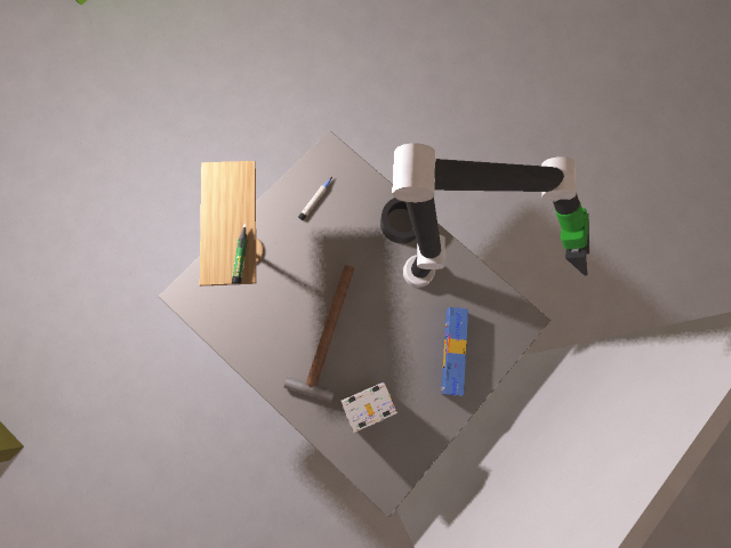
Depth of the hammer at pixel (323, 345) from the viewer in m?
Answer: 1.170 m.
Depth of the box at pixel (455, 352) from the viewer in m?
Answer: 1.164 m.
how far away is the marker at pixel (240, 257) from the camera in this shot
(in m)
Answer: 0.988 m.
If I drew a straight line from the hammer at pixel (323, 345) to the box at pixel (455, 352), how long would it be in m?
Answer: 0.295 m.
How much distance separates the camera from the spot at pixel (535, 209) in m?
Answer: 2.128 m.
